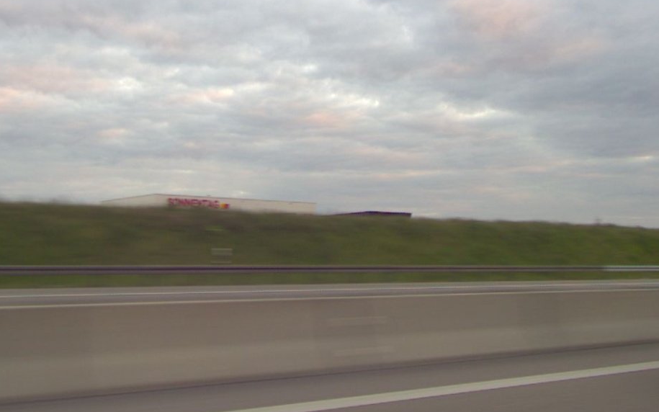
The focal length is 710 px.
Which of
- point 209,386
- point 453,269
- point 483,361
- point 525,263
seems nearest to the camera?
point 209,386

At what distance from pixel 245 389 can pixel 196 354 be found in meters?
0.62

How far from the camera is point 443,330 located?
9245 millimetres

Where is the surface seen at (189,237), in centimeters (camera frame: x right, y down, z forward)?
(-666, 142, 3300)

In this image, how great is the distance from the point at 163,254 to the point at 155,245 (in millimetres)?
712

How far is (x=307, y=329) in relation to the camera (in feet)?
26.2

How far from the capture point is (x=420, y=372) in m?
8.15

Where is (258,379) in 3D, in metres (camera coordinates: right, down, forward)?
(-0.74, 1.74, 7.31)

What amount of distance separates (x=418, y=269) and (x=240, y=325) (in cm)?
2682

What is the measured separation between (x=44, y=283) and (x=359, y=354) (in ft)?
61.9

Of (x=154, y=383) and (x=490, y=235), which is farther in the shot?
(x=490, y=235)

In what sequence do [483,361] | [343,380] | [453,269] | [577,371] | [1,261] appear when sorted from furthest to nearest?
1. [453,269]
2. [1,261]
3. [483,361]
4. [343,380]
5. [577,371]

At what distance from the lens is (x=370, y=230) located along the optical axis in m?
40.8

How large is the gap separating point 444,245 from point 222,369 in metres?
36.7

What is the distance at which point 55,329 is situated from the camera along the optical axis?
244 inches

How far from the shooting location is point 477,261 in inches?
1665

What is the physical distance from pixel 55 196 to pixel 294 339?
27271 millimetres

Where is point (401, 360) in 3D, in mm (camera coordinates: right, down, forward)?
(842, 1777, 8575)

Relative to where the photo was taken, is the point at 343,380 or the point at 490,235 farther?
the point at 490,235

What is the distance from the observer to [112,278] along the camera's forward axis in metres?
27.4

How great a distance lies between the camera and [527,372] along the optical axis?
860 centimetres

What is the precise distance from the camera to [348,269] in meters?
31.3

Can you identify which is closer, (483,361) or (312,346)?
(312,346)
